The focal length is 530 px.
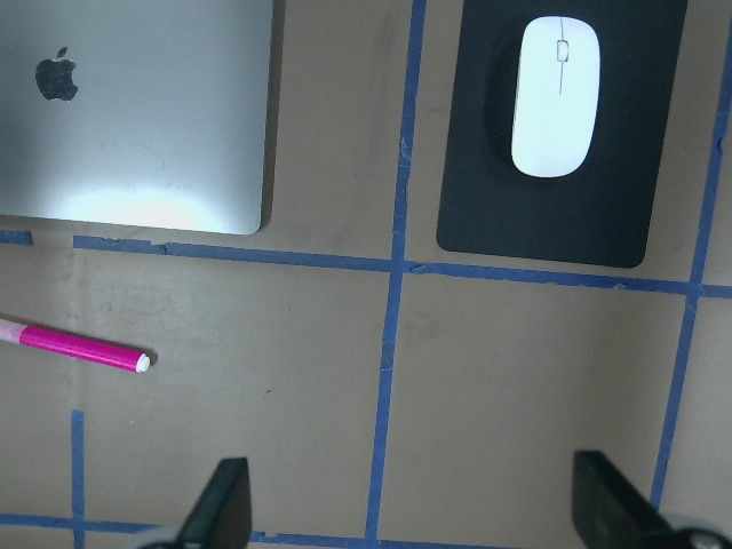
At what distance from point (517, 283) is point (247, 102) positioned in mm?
246

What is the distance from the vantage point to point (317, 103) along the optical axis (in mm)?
394

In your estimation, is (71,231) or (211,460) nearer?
(71,231)

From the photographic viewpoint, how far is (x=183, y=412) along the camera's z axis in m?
0.432

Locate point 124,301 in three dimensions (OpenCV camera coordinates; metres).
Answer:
(-0.192, 0.021, 0.417)

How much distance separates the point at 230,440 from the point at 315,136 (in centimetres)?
25.4

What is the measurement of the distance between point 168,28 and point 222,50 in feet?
0.133

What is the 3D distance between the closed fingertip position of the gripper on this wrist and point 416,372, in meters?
0.272

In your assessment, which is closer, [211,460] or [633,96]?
[633,96]

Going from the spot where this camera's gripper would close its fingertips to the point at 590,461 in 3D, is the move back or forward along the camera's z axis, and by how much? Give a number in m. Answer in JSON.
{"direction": "back", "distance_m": 0.024}

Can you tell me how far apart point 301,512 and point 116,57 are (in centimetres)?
38.3

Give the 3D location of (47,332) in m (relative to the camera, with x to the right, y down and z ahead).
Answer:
(-0.252, 0.045, 0.416)

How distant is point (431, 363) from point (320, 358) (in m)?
0.089

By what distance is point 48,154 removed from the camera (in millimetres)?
390

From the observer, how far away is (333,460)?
441 mm

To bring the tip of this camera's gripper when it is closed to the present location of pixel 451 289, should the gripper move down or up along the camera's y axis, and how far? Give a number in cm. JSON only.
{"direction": "up", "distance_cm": 4.6}

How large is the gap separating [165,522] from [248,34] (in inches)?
15.59

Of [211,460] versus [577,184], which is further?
[211,460]

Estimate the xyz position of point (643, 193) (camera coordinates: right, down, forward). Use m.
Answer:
(0.212, -0.062, 0.409)

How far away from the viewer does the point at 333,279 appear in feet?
1.365

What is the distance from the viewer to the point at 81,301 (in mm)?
417

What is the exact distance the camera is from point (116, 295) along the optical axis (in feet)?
1.366

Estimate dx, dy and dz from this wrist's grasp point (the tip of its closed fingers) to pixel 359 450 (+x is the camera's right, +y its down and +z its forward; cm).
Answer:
(-1.9, 8.7, 27.9)

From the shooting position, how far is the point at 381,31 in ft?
1.270

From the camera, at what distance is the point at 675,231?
1.361 ft
